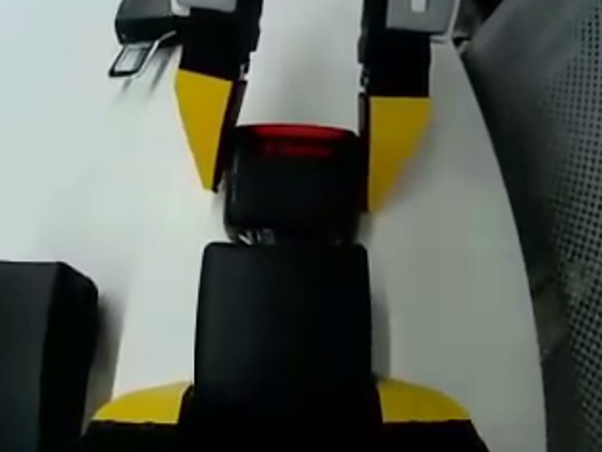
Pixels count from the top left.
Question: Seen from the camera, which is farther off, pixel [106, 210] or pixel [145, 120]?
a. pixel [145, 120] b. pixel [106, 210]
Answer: a. pixel [145, 120]

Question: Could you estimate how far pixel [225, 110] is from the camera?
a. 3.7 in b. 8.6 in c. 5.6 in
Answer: c. 5.6 in

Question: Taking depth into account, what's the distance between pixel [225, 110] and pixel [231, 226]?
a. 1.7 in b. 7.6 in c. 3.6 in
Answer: a. 1.7 in

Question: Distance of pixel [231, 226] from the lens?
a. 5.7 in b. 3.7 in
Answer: a. 5.7 in

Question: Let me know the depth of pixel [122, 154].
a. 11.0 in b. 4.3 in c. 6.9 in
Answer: c. 6.9 in

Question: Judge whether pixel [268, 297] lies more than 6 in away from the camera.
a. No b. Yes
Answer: a. No

